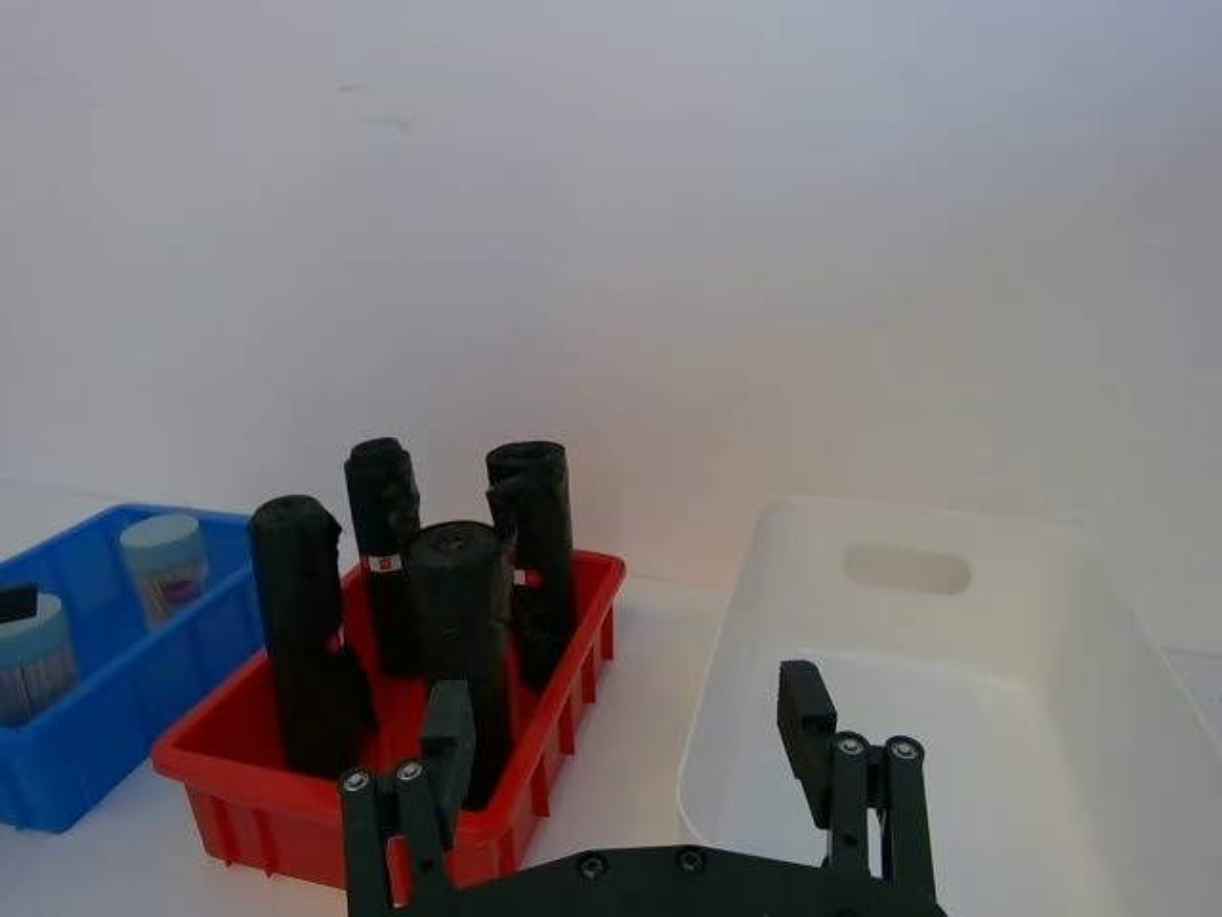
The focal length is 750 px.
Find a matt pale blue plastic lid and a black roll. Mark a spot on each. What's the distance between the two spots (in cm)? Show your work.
Matt pale blue plastic lid: at (159, 543), depth ≈ 50.8 cm
Black roll: at (325, 702), depth ≈ 39.6 cm
Gap in the image plane ≈ 17.2 cm
Depth gap = 50.8 − 39.6 = 11.2 cm
Straight-line distance = √(gap in the image plane² + depth gap²) = √(17.2² + 11.2²) = 20.5 cm
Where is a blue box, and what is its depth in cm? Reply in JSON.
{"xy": [146, 677], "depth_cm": 42.8}
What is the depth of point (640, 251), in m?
0.529
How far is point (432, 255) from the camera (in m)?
0.575
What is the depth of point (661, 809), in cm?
40.5
